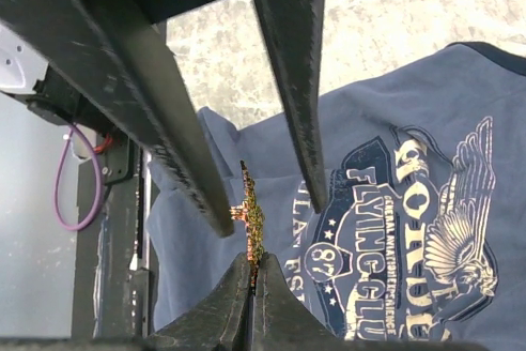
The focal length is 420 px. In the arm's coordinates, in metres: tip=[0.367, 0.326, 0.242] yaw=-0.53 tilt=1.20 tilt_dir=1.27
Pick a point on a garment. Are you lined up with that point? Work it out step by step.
Garment: pixel (459, 231)
Spot straight below the gripper: (407, 297)
Gap right in the image ≈ 0.043 m
Gap up in the image ≈ 0.049 m
Image right, in the arm's axes = (cos(yaw), sin(yaw)) = (cos(-0.53), sin(-0.53)) = (0.863, -0.506)
Image up, in the arm's axes = (-sin(yaw), cos(yaw)) = (0.506, 0.863)
Move = gap right × image right + gap up × image up = 0.043 × (0.863, -0.506) + 0.049 × (0.506, 0.863) = (0.062, 0.021) m
New position = tip + move = (0.367, 0.326) + (0.062, 0.021) = (0.429, 0.347) m
Distance to move = √(0.062² + 0.021²) = 0.065 m
Lined up (within 0.02 m)? 0.065 ≥ 0.02, so no
